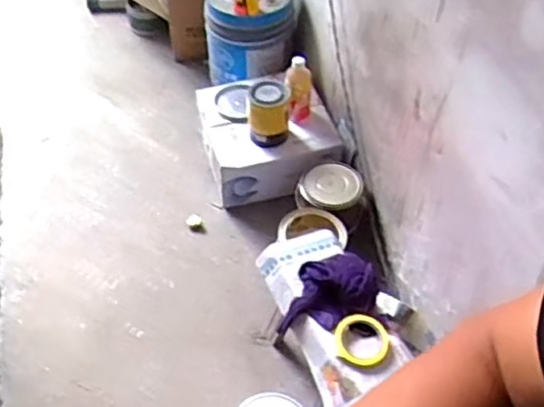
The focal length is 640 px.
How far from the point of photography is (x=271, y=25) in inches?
70.88

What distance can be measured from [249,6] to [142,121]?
50.2 cm

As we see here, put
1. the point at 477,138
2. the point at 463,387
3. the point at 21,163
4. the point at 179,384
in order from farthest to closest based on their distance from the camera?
the point at 21,163, the point at 179,384, the point at 477,138, the point at 463,387

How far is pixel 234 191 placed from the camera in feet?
5.577

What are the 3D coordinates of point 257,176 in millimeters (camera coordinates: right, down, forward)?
(-39, -71, 1674)

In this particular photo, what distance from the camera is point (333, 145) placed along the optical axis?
169.4 centimetres

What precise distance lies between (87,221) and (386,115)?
0.855 m

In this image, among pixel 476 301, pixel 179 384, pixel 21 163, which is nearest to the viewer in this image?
pixel 476 301

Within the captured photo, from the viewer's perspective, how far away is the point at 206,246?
5.398 feet

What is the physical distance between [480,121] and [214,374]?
2.572ft

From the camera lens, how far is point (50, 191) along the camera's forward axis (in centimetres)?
175.9

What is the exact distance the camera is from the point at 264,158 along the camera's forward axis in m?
1.660

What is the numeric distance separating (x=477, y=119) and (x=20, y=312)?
44.53 inches

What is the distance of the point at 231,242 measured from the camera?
65.06 inches

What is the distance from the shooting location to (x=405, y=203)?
4.764 feet

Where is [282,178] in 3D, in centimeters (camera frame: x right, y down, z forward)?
(2.6, -6.8, 171.1)

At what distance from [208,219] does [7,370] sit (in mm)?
615

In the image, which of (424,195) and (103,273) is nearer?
(424,195)

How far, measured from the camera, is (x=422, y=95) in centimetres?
124.2

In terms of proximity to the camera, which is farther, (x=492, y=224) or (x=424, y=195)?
(x=424, y=195)

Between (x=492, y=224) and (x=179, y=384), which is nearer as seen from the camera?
(x=492, y=224)

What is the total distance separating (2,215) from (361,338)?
3.471 feet

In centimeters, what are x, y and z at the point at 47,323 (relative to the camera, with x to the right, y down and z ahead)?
(-53.6, 28.7, 150.5)
